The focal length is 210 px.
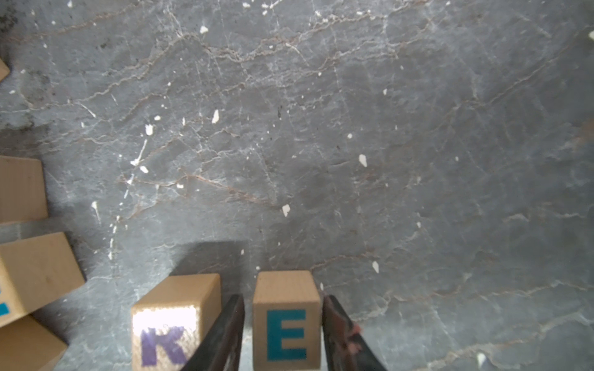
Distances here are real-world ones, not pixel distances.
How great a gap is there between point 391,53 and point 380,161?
0.187 feet

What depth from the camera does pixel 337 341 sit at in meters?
0.073

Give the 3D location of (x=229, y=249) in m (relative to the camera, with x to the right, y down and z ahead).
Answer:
(-0.032, 0.033, 0.115)

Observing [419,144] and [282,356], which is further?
[419,144]

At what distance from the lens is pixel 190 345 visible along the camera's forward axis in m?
0.086

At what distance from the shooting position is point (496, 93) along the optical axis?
11.9 centimetres

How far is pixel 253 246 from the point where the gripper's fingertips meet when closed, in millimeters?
34

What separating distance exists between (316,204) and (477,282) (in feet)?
0.337

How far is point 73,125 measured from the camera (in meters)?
0.112

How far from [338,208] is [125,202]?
117 millimetres

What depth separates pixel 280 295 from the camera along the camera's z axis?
9.1cm

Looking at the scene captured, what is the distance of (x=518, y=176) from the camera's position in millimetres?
120

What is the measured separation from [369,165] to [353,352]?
0.274 feet

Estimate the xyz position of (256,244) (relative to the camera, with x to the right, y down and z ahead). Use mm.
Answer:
(-17, 31, 116)

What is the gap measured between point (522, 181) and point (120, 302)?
0.235 metres

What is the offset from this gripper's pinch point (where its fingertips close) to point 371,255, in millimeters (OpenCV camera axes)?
(47, -14, 22)

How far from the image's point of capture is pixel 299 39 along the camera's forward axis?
0.115 meters

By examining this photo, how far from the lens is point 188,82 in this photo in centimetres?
11.4

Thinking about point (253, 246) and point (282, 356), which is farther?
point (253, 246)

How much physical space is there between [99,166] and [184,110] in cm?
5.4

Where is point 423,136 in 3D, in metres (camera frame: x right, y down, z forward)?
(0.077, -0.026, 0.118)

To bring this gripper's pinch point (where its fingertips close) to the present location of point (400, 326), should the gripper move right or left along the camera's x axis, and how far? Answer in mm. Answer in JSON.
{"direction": "right", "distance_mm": 64}

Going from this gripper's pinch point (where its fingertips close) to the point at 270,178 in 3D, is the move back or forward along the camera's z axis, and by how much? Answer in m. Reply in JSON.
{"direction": "forward", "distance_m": 0.020}

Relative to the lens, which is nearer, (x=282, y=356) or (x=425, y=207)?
(x=282, y=356)

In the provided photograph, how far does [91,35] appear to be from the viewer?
112 millimetres
